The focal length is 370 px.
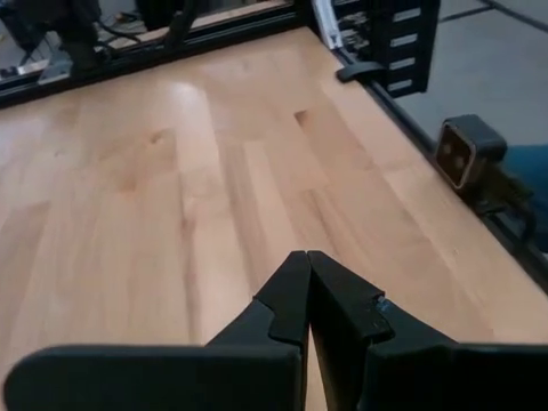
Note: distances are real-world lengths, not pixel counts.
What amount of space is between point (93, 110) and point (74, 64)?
0.415 feet

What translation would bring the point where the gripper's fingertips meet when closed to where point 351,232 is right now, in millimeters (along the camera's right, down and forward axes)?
(52, 1, 187)

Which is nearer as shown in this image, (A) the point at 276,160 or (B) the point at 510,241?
(B) the point at 510,241

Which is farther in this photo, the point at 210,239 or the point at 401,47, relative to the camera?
the point at 401,47

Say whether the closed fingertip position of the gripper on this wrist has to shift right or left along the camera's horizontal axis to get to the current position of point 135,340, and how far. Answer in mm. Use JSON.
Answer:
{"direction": "left", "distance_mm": 108}

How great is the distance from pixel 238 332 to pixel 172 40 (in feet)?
2.028

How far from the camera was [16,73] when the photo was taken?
25.91 inches

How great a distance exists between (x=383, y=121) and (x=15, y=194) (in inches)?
16.49

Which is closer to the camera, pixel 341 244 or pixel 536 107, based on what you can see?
pixel 341 244

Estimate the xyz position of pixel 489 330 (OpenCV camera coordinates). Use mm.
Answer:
(133, 77, 226)

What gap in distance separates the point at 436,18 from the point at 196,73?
433 mm

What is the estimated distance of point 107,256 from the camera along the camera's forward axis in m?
0.323

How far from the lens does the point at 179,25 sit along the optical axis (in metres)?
0.578

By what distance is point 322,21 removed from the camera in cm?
55.0

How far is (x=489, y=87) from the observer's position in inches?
73.30

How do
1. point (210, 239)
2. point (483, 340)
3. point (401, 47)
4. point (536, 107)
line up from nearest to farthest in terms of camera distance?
point (483, 340) < point (210, 239) < point (401, 47) < point (536, 107)

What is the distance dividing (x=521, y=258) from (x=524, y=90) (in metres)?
1.957

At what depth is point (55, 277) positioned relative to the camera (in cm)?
31.6

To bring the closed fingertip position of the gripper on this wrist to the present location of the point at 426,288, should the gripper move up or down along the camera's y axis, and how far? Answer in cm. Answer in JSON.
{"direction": "down", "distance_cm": 3.6}

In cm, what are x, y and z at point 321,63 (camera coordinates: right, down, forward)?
(6.6, -19.8, 51.7)

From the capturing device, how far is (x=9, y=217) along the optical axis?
0.386 m

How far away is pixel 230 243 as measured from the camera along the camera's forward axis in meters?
0.310

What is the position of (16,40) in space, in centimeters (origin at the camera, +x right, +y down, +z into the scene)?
(-276.4, -177.0, 392.3)

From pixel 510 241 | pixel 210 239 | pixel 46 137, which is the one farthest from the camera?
pixel 46 137

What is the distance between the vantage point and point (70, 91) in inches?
23.29

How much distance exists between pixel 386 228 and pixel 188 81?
1.265 ft

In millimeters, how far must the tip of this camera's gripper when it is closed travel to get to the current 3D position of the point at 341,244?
186
